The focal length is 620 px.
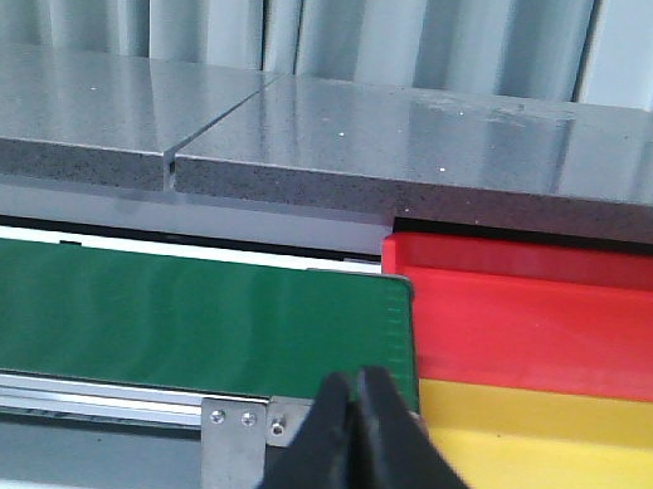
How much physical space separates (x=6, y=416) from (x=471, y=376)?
0.943 feet

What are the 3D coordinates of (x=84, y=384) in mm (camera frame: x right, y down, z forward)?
(-119, 69, 314)

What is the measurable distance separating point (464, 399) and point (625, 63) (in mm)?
959

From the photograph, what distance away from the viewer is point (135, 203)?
631 mm

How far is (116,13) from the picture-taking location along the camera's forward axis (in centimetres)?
122.9

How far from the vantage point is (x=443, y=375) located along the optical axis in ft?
1.322

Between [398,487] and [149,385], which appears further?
[149,385]

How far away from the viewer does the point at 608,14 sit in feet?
3.602

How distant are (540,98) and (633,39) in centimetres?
18.6

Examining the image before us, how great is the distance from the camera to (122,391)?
313 mm

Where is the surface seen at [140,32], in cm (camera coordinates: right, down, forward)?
(-36.8, -42.1, 125.6)

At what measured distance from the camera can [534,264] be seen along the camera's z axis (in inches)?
23.86

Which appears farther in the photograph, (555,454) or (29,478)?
(555,454)

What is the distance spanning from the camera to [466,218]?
1.929 feet

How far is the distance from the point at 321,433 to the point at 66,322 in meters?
0.312

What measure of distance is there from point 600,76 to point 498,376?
925 mm

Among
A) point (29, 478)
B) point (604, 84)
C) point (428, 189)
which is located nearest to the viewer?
point (29, 478)

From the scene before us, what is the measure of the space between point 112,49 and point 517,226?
98.8 centimetres

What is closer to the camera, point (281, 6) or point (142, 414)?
point (142, 414)

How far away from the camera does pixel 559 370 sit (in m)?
0.471

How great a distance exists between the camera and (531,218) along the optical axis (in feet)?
1.909

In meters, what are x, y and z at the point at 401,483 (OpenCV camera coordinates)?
(0.009, 0.029, 0.075)

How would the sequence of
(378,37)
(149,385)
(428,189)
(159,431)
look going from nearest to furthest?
(149,385) < (159,431) < (428,189) < (378,37)
